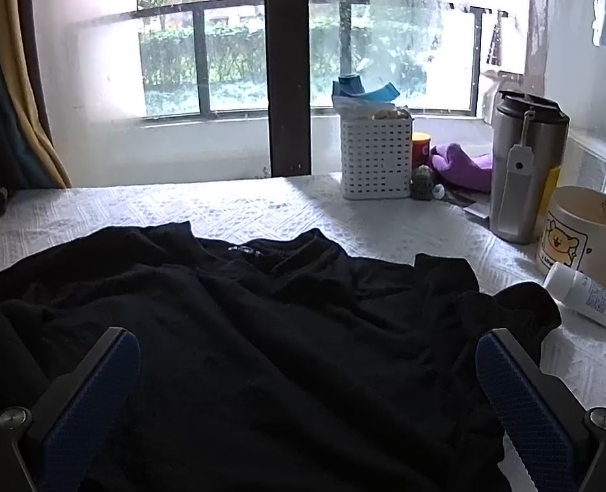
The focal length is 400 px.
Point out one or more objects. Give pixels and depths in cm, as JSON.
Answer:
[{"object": "crumpled black garment", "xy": [260, 357], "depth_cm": 29.5}, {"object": "white quilted table", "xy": [208, 207], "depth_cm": 56.0}, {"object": "bear mug", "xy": [585, 236], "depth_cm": 31.3}, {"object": "steel tumbler", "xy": [524, 169], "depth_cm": 37.0}, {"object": "white perforated basket", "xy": [376, 162], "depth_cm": 52.6}]

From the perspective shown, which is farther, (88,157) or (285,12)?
(88,157)

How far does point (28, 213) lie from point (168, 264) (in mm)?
330

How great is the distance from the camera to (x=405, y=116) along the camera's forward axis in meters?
0.497

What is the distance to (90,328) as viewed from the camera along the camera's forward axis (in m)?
0.326

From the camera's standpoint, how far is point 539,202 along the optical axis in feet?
1.283

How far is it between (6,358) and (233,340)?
0.601 feet

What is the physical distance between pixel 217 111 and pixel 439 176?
40.0cm

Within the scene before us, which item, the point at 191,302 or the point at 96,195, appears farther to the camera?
the point at 96,195

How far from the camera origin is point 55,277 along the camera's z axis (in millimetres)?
373

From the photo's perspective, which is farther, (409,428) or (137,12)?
(137,12)

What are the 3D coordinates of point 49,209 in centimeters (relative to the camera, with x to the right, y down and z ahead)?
(-40.9, -5.2, 55.7)

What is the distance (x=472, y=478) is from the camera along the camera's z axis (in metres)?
0.187

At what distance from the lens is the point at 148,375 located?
28.2cm

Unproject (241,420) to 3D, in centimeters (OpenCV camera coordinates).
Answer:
(-4.1, 11.7, 24.9)

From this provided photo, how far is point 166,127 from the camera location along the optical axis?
68.7cm

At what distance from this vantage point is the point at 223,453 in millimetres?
225

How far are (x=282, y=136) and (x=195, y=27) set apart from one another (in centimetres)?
24.5
